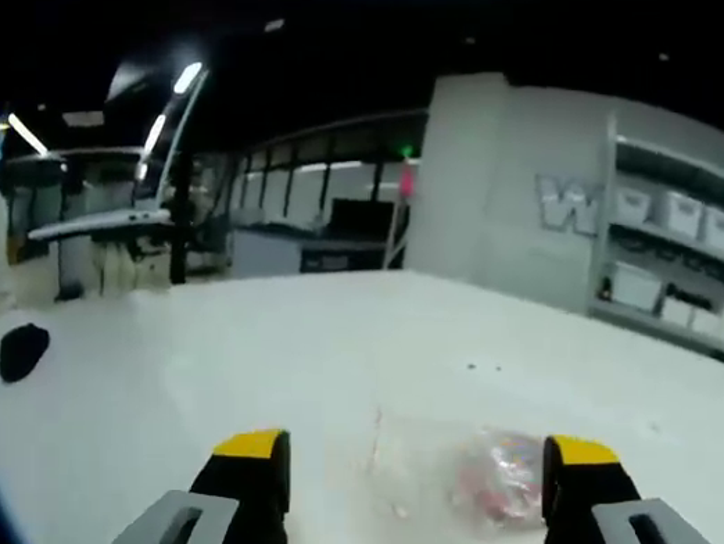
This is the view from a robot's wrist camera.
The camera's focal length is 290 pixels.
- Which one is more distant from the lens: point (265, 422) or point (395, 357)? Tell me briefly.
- Farther: point (395, 357)
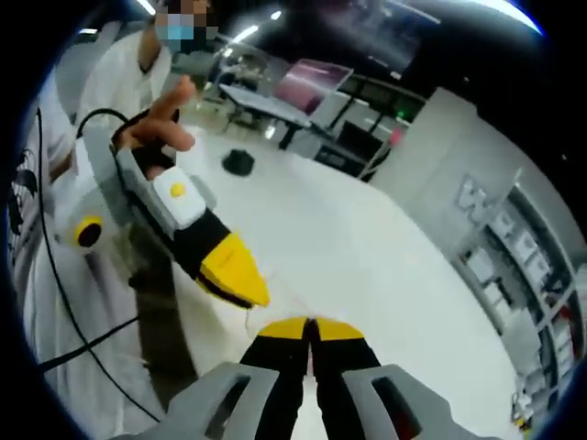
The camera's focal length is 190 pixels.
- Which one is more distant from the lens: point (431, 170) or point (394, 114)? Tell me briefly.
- Farther: point (394, 114)
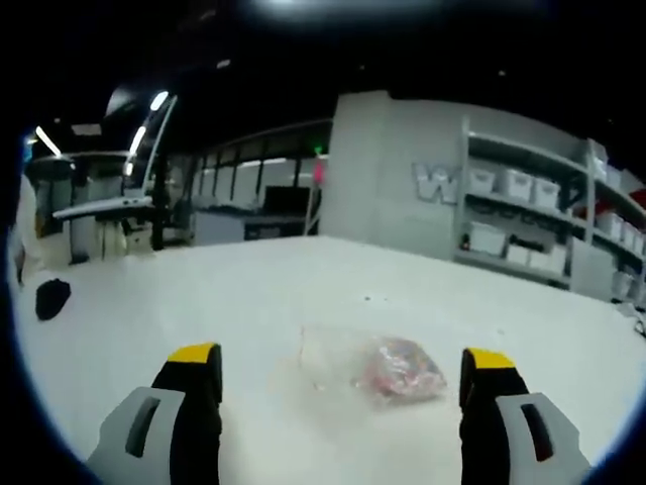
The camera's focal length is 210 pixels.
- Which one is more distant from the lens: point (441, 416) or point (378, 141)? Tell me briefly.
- Farther: point (378, 141)
